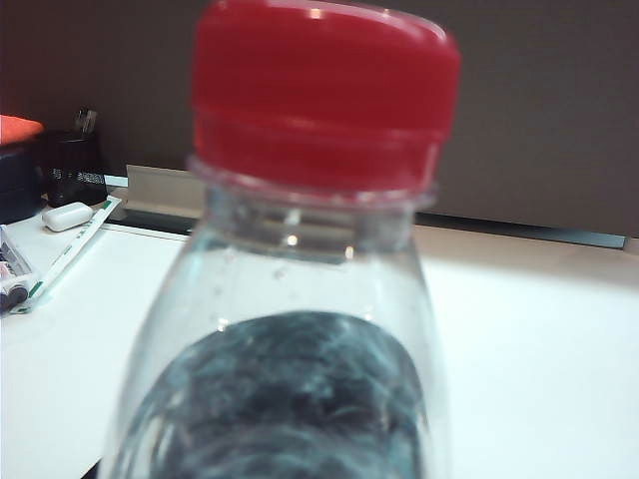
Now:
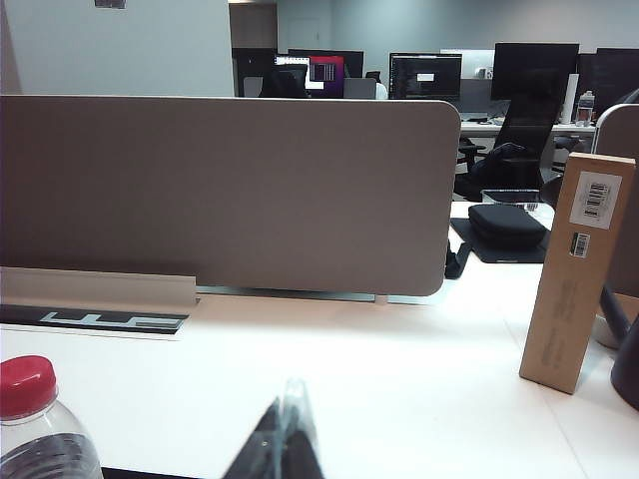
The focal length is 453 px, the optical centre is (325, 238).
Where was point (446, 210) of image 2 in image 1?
out of view
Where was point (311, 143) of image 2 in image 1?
out of view
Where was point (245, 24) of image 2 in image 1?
out of view
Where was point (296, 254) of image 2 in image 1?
[509, 170]
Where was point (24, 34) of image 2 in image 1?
out of view
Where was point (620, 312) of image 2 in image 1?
out of view
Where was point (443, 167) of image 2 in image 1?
out of view
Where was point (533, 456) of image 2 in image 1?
out of view
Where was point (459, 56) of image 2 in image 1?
out of view
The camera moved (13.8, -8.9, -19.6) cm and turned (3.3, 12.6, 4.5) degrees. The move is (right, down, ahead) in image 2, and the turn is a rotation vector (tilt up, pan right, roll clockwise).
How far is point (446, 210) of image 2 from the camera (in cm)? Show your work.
Match in image 1: out of view, so can't triangulate
Depth by eye: about 71.5 cm
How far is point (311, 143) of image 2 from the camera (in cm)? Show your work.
Match in image 1: out of view, so can't triangulate
Depth by eye: about 69.5 cm
